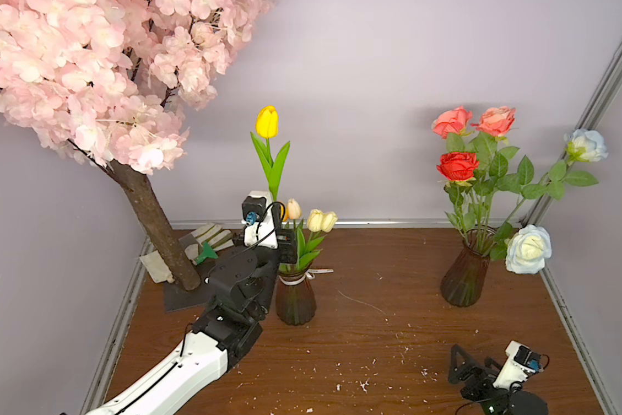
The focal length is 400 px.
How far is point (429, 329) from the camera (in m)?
1.001
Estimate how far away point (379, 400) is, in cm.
88.8
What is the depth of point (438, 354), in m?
0.958
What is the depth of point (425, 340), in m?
0.980
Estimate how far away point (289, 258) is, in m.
0.673
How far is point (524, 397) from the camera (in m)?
0.637
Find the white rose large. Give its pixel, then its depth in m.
(525, 253), 0.706 m
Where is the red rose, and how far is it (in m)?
(458, 168), 0.792 m
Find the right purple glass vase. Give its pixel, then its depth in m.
(464, 280), 0.975 m
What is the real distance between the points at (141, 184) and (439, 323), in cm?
76.1
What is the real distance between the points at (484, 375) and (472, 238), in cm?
34.3
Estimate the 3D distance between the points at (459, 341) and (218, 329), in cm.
64.2
